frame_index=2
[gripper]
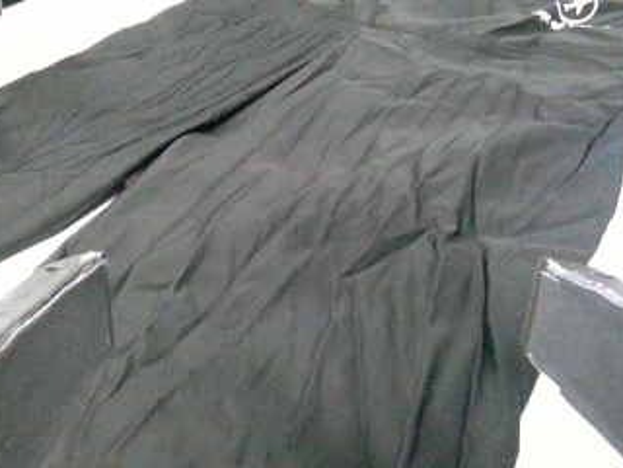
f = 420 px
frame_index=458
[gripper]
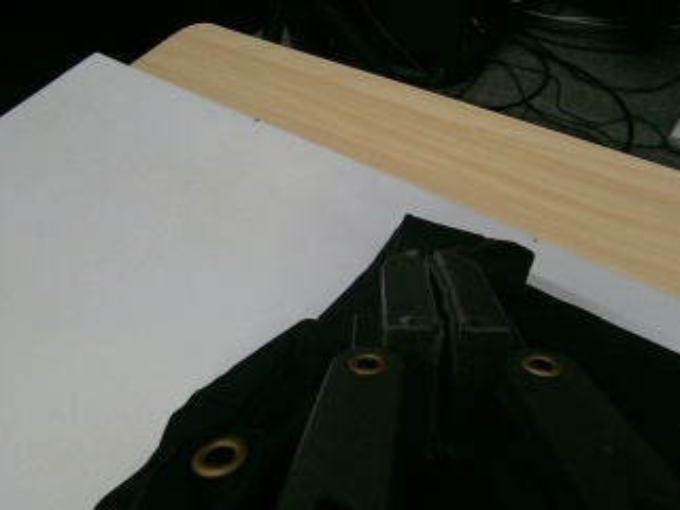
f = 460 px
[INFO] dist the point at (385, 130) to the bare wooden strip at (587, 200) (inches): 5.5
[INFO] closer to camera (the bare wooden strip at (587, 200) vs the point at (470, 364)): point at (470, 364)
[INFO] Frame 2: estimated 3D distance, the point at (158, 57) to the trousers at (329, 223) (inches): 8.5
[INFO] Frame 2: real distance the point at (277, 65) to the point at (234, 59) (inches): 1.5
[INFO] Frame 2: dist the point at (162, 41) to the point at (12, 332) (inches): 12.8
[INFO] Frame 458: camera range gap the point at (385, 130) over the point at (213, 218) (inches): 1.7
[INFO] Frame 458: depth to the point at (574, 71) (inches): 49.7
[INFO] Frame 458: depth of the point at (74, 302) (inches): 10.3
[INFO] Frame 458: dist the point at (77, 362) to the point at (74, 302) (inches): 1.5
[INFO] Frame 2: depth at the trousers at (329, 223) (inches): 7.4
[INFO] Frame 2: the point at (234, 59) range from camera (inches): 11.4
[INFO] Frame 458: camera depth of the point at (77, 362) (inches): 9.4
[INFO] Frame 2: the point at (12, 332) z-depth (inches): 2.2
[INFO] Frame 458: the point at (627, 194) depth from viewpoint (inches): 9.7
